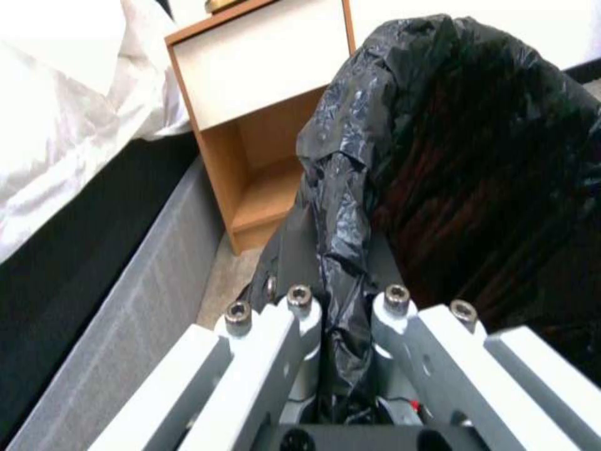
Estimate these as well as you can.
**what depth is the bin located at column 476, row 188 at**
Seen from the camera, the bin located at column 476, row 188 lies at a depth of 178 mm.

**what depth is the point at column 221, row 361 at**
The point at column 221, row 361 has a depth from the camera of 81 mm.

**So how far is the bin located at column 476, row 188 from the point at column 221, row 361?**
distance from the bin located at column 476, row 188 to the point at column 221, row 361 is roughly 164 mm

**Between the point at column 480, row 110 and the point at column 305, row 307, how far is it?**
As the crow flies, the point at column 305, row 307 to the point at column 480, row 110 is 130 mm.

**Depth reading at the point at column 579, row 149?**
The point at column 579, row 149 is at a depth of 164 mm.

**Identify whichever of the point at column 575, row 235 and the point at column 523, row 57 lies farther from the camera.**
Between the point at column 575, row 235 and the point at column 523, row 57, the greater distance from the camera belongs to the point at column 575, row 235.

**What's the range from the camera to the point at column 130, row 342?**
In this image, the depth of the point at column 130, row 342 is roughly 492 mm.

